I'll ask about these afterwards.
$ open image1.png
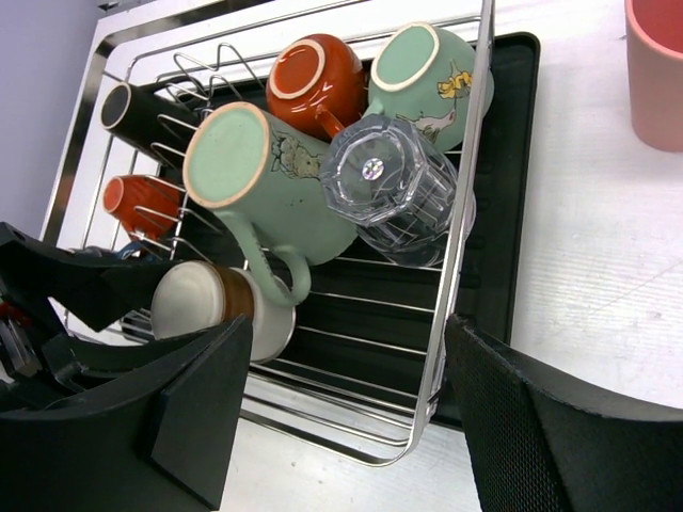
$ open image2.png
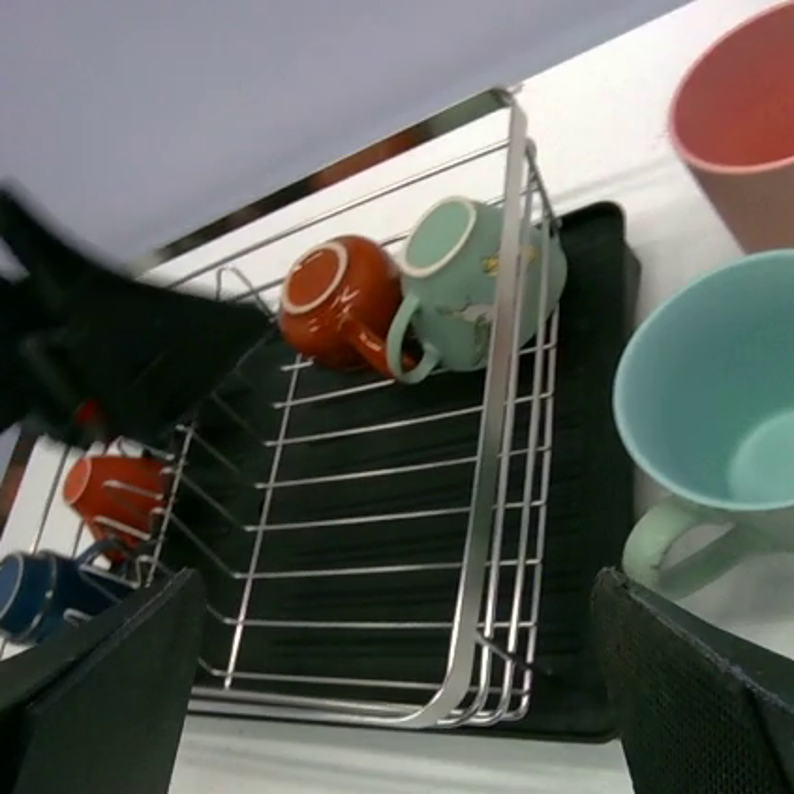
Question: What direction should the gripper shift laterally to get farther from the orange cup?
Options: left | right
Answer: left

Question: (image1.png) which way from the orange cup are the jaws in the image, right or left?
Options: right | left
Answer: right

